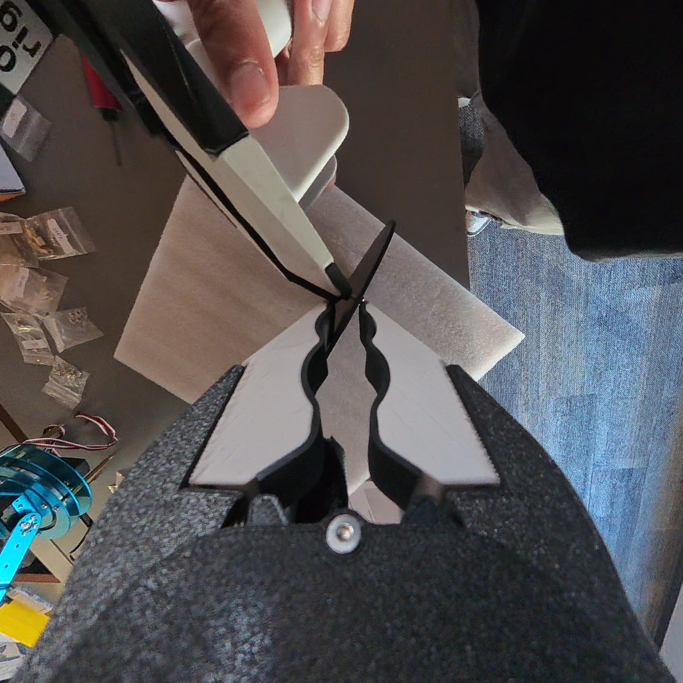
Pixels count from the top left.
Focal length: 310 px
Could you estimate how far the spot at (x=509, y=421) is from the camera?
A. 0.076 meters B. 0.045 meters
A. 0.076 meters
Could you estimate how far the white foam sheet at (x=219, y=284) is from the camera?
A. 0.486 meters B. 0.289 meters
B. 0.289 meters
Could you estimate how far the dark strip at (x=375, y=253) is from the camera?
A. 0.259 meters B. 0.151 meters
B. 0.151 meters
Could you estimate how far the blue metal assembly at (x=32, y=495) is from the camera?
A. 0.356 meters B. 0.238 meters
A. 0.356 meters
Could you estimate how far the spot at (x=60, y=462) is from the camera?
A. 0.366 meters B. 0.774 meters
A. 0.366 meters
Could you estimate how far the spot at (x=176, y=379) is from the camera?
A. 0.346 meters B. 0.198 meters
A. 0.346 meters
